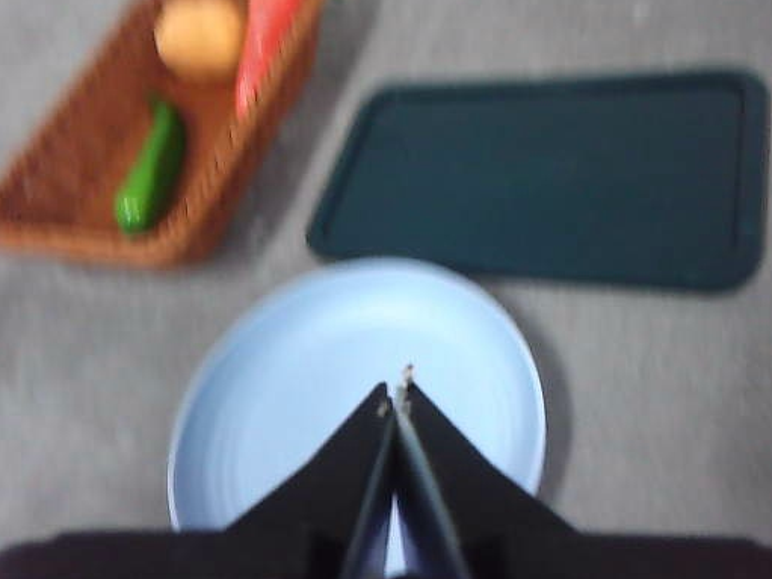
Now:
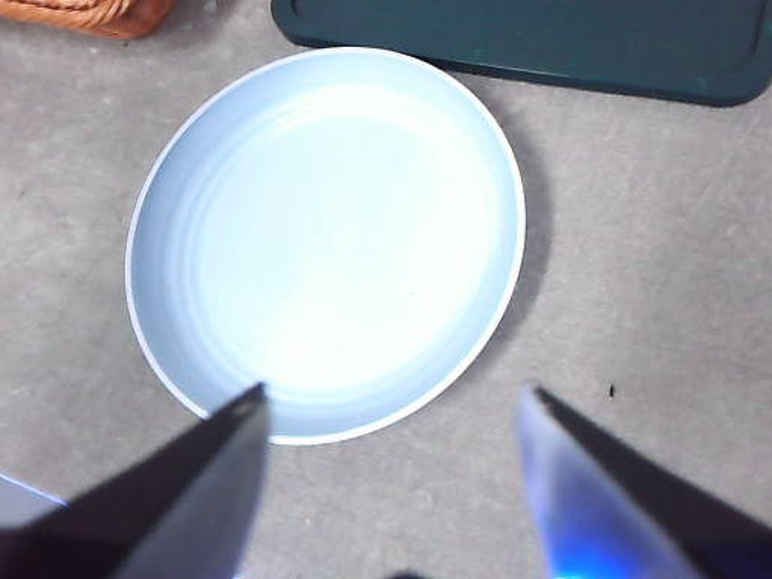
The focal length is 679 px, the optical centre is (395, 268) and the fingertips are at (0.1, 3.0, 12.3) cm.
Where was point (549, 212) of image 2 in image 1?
[567, 397]
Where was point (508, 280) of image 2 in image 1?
[533, 461]
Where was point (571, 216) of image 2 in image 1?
[589, 400]
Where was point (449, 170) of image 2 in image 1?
[471, 364]
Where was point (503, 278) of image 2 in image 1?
[528, 459]
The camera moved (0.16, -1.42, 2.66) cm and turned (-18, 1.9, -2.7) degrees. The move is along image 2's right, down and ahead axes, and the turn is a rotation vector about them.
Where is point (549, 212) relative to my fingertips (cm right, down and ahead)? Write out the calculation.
In image 1: (567, 397)
Lens distortion: small
Without the rotation = (567, 397) rotated by (18, -1.9, 2.7) degrees = (540, 189)
Parallax in y = 189 − 212 = -23 px
Pixels from centre = 189 − 268 = -79 px
Depth = (focal length × move down − pixels from centre × move ahead) / parallax = (679 × (-1.42) − (-79) × 2.66) / (-23) = (-964.18 − (-210.14)) / (-23) = -754.04 / (-23) = 32.8 cm
Right of the camera = (x − centre x) × depth / focal length = (549 − 395) × 32.8 / 679 = 7.4 cm
Down from the camera = (y − centre y) × depth / focal length = (212 − 268) × 32.8 / 679 = -2.7 cm
From the fingertips = (right, down, depth) − fingertips = (7.4, -2.7, 32.8) − (0.1, 3.0, 12.3) = (7.3, -5.7, 20.5) cm
Would the fingertips close on that exact spot? no
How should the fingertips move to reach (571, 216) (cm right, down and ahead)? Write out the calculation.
In image 1: (589, 400)
Lens distortion: small, but there's too little parallax to triangulate reliably
Depth ≈ 31.7 cm
Right of the camera = (x − centre x) × depth / focal length = (571 − 395) × 31.7 / 679 = 8.2 cm
Down from the camera = (y − centre y) × depth / focal length = (216 − 268) × 31.7 / 679 = -2.4 cm
From the fingertips = (right, down, depth) − fingertips = (8.2, -2.4, 31.7) − (0.1, 3.0, 12.3) = (8.1, -5.4, 19.4) cm
Would the fingertips close on that exact spot? no
